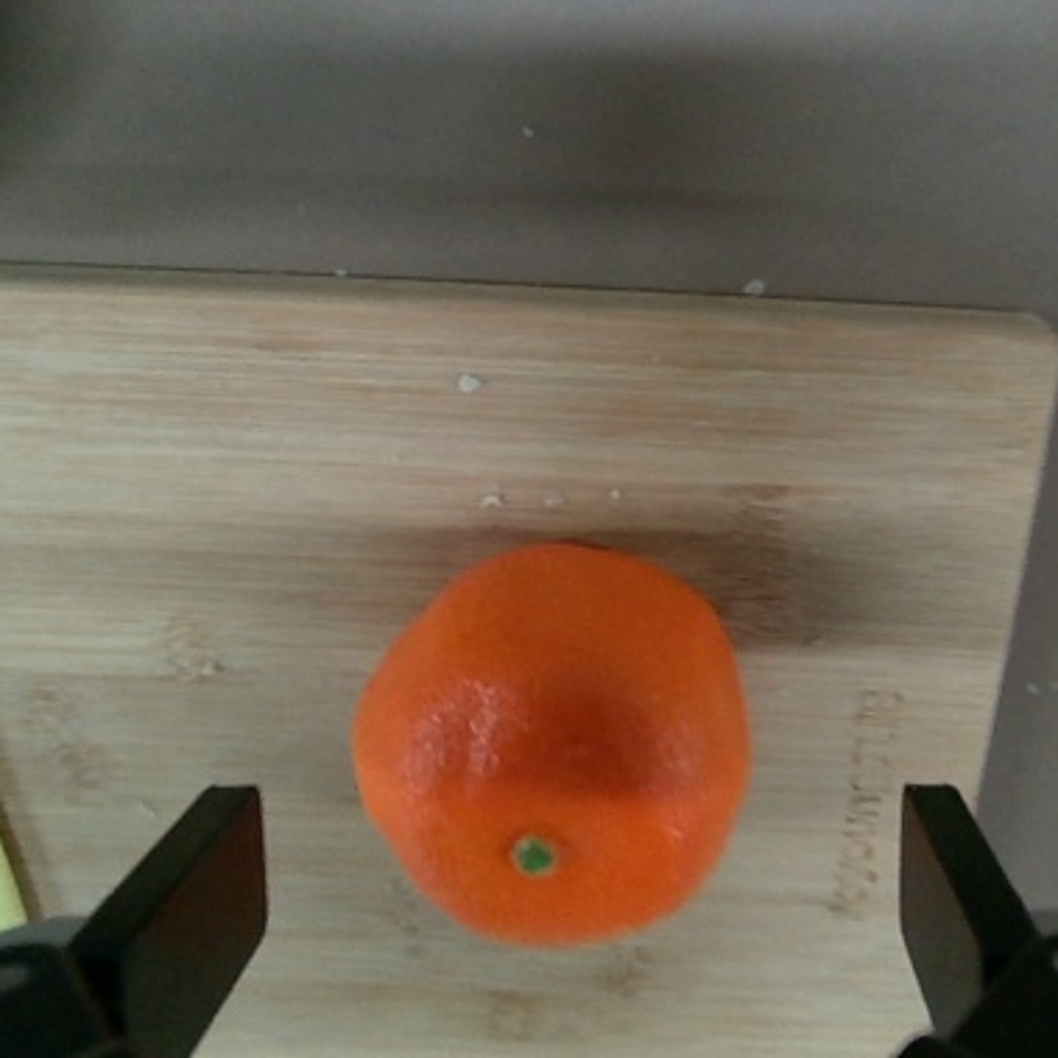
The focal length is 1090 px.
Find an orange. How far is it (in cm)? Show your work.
Pixel: (548, 724)
Edge pixels: (512, 550), (590, 938)
Size in the image = sqrt((590 - 512)**2 + (938 - 550)**2) = 396 px
True size ~ 7.1 cm
Depth = focal length * true size / size in the image = 1090 * 7.1 / 396 = 19.5 cm
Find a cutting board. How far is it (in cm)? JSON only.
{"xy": [194, 487], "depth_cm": 22.1}
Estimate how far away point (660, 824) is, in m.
0.179
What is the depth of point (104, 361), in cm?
21.1
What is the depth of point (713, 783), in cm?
18.4
